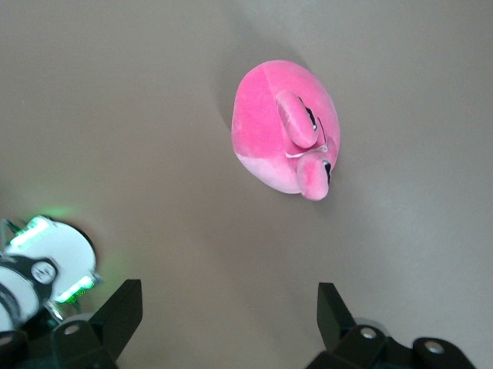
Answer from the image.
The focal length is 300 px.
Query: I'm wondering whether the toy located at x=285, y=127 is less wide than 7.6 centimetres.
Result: no
